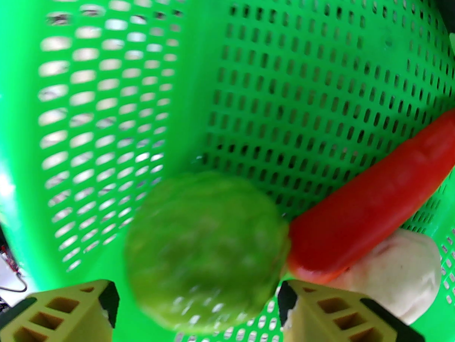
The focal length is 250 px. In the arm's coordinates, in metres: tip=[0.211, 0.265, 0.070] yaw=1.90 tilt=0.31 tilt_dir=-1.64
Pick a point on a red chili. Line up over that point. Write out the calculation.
Red chili: at (369, 209)
Where the gripper would land: (205, 277)
Offset right in the picture ≈ 0.071 m
Offset up in the picture ≈ 0.018 m
Picture right, in the arm's axes = (cos(yaw), sin(yaw)) = (cos(1.90), sin(1.90)) = (-0.323, 0.946)
Picture up, in the arm's axes = (-sin(yaw), cos(yaw)) = (-0.946, -0.323)
Move = offset right × picture right + offset up × picture up = 0.071 × (-0.323, 0.946) + 0.018 × (-0.946, -0.323) = (-0.040, 0.061) m
New position = tip + move = (0.211, 0.265) + (-0.040, 0.061) = (0.171, 0.326) m
Distance to move = √((-0.040)² + 0.061²) = 0.073 m
Lined up before moving (within 0.02 m)? 0.073 ≥ 0.02, so no
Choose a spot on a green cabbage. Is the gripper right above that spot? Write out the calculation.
Green cabbage: at (204, 250)
Where the gripper would land: (205, 277)
Offset right in the picture ≈ 0.000 m
Offset up in the picture ≈ 0.016 m
Picture right, in the arm's axes = (cos(yaw), sin(yaw)) = (cos(1.90), sin(1.90)) = (-0.323, 0.946)
Picture up, in the arm's axes = (-sin(yaw), cos(yaw)) = (-0.946, -0.323)
Move = offset right × picture right + offset up × picture up = 0.000 × (-0.323, 0.946) + 0.016 × (-0.946, -0.323) = (-0.015, -0.005) m
New position = tip + move = (0.211, 0.265) + (-0.015, -0.005) = (0.196, 0.260) m
Distance to move = √((-0.015)² + (-0.005)²) = 0.016 m
Lined up (within 0.02 m)? 0.016 < 0.02, so yes
